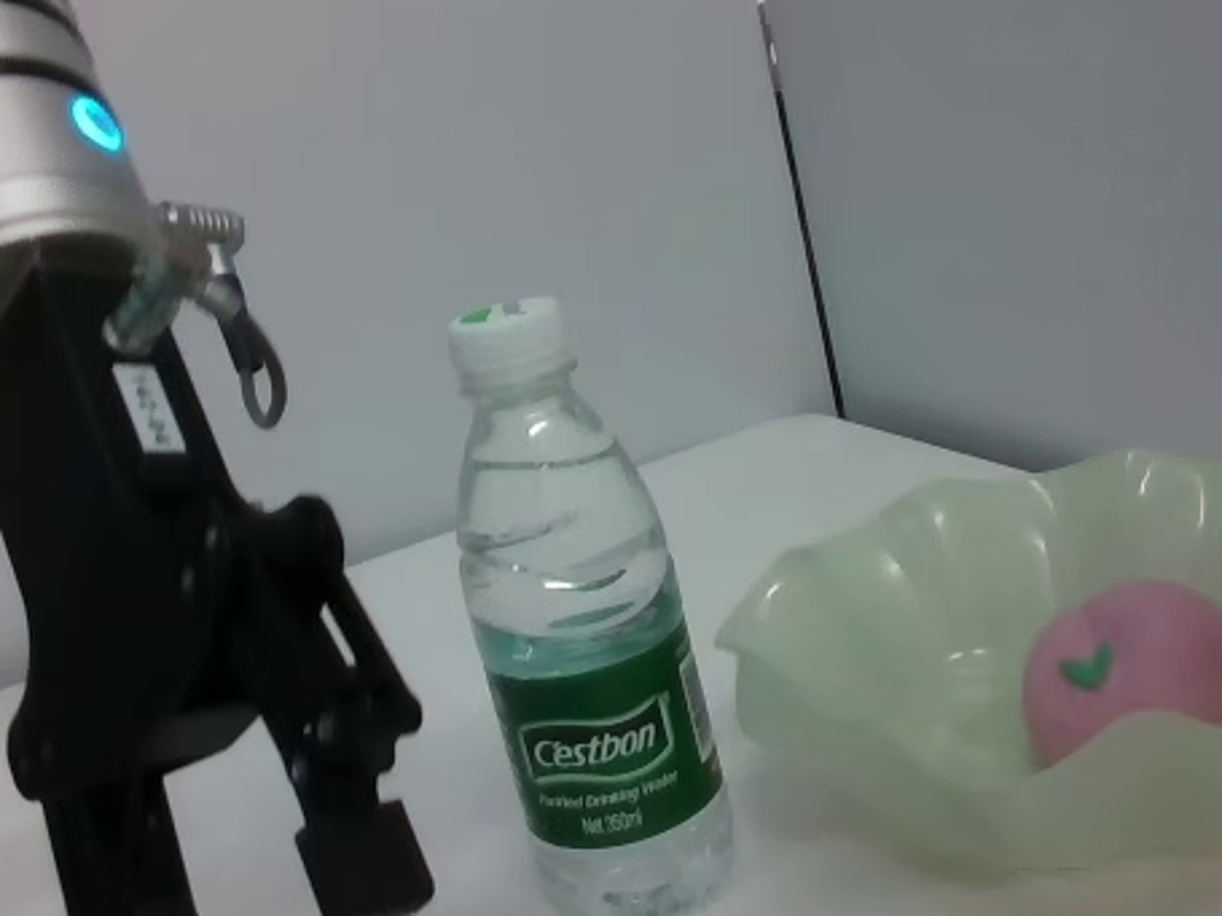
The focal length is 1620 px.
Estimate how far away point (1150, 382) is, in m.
0.684
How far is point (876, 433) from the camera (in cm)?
87.0
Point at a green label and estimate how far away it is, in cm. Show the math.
Pixel: (573, 670)
Edges: (515, 771), (707, 723)
Size in pixels = √((707 − 515)² + (771 − 723)²) = 198 px
Real size ≈ 5.6 cm
Depth = focal length × real size / size in pixels = 1620 × 5.6 / 198 = 45.8 cm
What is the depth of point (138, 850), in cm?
33.0
